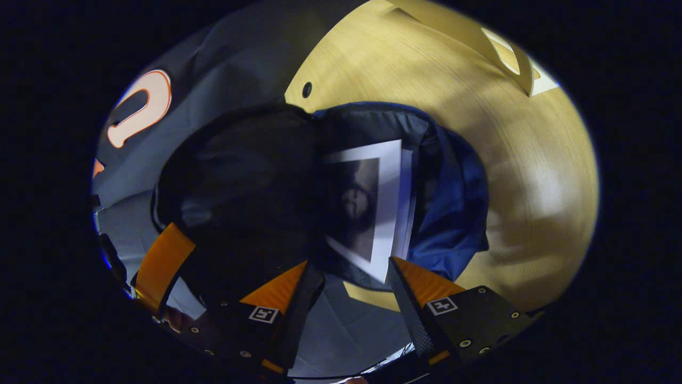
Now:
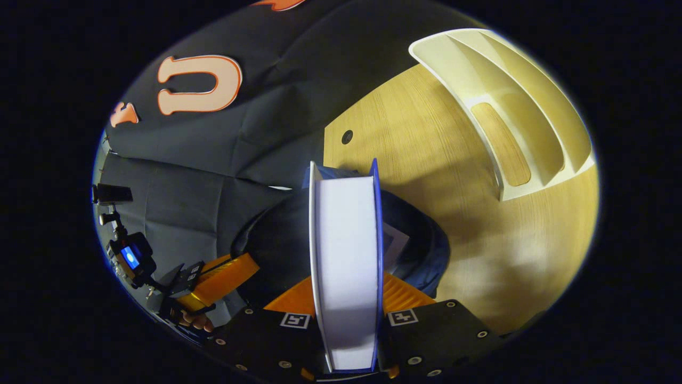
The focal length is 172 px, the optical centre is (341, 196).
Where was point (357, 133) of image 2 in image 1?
[315, 81]
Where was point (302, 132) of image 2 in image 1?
[261, 105]
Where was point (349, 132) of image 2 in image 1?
[308, 84]
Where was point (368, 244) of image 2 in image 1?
moved
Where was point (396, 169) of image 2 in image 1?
[374, 98]
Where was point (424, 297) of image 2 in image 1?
on the gripper
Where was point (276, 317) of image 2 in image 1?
on the gripper
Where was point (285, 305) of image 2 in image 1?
on the gripper
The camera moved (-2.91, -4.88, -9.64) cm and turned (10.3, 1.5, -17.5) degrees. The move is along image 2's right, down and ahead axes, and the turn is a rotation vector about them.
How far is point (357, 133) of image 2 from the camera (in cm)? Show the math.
Match in image 1: (315, 81)
Lens distortion: too large to triangulate
Depth ~ 49.0 cm
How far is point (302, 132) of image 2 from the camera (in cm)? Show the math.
Match in image 1: (261, 105)
Lens distortion: too large to triangulate
Depth ~ 60.4 cm
